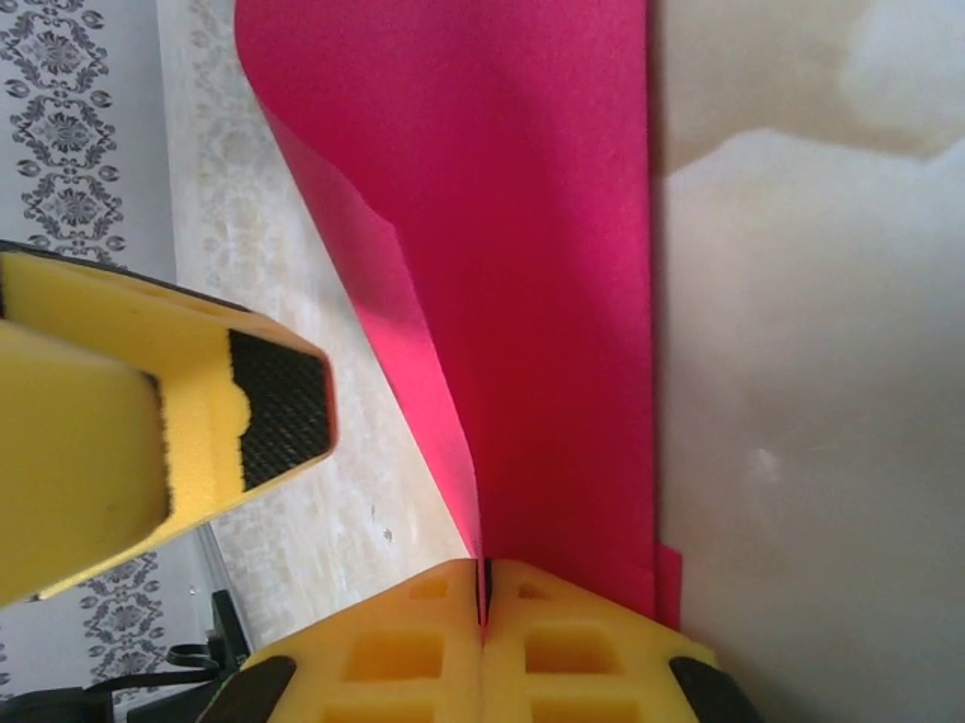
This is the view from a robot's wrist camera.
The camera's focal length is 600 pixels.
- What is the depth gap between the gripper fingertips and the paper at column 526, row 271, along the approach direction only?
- 11 mm along the approach axis.
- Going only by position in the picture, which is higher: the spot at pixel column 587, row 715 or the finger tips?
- The finger tips are higher in the picture.
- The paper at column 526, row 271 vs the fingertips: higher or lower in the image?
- The paper at column 526, row 271 is higher in the image.
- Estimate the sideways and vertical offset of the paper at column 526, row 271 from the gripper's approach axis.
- The gripper should go 6 mm to the right and 49 mm up.
